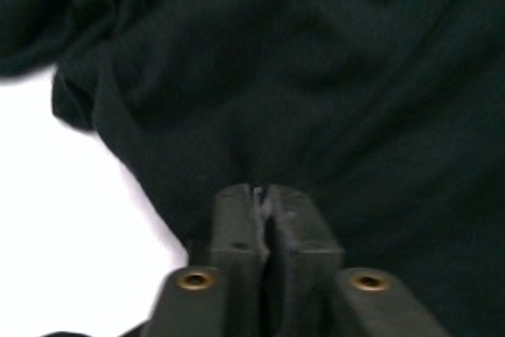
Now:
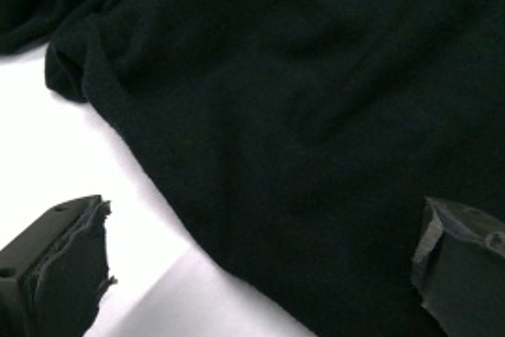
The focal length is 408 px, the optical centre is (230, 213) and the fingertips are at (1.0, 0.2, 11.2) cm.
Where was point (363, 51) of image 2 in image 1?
[382, 86]
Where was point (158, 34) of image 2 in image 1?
[171, 62]
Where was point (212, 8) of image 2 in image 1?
[228, 39]
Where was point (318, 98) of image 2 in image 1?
[333, 133]
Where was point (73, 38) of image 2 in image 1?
[84, 68]
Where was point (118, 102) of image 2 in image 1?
[131, 138]
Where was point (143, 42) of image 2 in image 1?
[156, 73]
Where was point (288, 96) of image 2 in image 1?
[303, 130]
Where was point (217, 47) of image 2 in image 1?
[233, 77]
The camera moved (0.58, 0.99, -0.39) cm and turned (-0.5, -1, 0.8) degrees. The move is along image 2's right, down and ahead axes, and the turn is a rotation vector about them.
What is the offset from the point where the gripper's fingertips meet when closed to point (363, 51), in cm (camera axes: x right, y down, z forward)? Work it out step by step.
In image 1: (382, 86)
Lens distortion: small
Corrected for the turn = (382, 86) rotated by (0.5, 1, -0.8) degrees = (389, 79)
Parallax in y = 79 - 51 = 28 px
Pixels from centre = 79 - 213 = -134 px
Depth = (focal length * move down - pixels from centre * move ahead) / parallax = (408 * 0.99 - (-134) * (-0.39)) / 28 = (403.92 - 52.26) / 28 = 351.66 / 28 = 12.6 cm
Right of the camera = (x - centre x) * depth / focal length = (363 - 230) * 12.6 / 408 = 4.1 cm
Down from the camera = (y - centre y) * depth / focal length = (51 - 213) * 12.6 / 408 = -5.0 cm
From the fingertips = (right, down, depth) - fingertips = (4.1, -5.0, 12.6) - (1.0, 0.2, 11.2) = (3.1, -5.2, 1.4) cm
Between the fingers? no
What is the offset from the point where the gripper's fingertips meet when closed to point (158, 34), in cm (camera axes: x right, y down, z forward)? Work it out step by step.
In image 1: (171, 62)
Lens distortion: small
Corrected for the turn = (171, 62) rotated by (0.5, 1, -0.8) degrees = (176, 59)
Parallax in y = 59 - 34 = 25 px
Pixels from centre = 59 - 213 = -154 px
Depth = (focal length * move down - pixels from centre * move ahead) / parallax = (408 * 0.99 - (-154) * (-0.39)) / 25 = (403.92 - 60.06) / 25 = 343.86 / 25 = 13.8 cm
Right of the camera = (x - centre x) * depth / focal length = (158 - 230) * 13.8 / 408 = -2.4 cm
Down from the camera = (y - centre y) * depth / focal length = (34 - 213) * 13.8 / 408 = -6.1 cm
From the fingertips = (right, down, depth) - fingertips = (-2.4, -6.1, 13.8) - (1.0, 0.2, 11.2) = (-3.4, -6.3, 2.6) cm
Between the fingers? no
